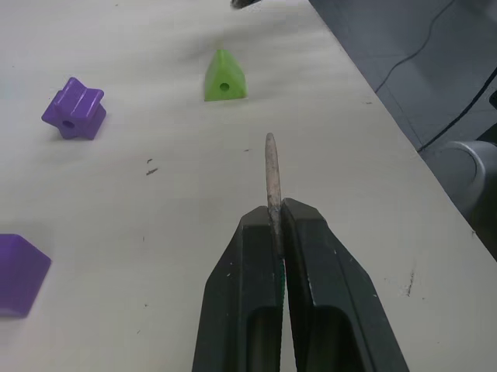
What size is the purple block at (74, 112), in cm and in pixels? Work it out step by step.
True span ≈ 3.7 cm
Opposite edges: (63, 137), (87, 88)
Span in the image = √((87 − 63)² + (137 − 88)²) = 55 px
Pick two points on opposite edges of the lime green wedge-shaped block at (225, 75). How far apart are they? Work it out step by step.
True span ≈ 3.7 cm
Opposite edges: (225, 50), (225, 99)
Span in the image = 99 − 50 = 49 px
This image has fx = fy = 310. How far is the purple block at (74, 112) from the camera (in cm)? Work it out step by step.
Depth = focal length × true span / span in the image = 310 × 3.7 / 55 = 20.9 cm
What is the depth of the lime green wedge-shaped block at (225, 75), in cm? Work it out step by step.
Depth = focal length × true span / span in the image = 310 × 3.7 / 49 = 23.4 cm
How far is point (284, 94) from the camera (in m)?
0.23
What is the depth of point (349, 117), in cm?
21.2
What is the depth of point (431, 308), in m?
0.13
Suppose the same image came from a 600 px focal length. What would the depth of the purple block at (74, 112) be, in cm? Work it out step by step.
Depth = focal length × true span / span in the image = 600 × 3.7 / 55 = 40.4 cm
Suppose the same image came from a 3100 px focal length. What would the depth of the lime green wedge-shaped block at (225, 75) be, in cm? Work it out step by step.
Depth = focal length × true span / span in the image = 3100 × 3.7 / 49 = 234.1 cm
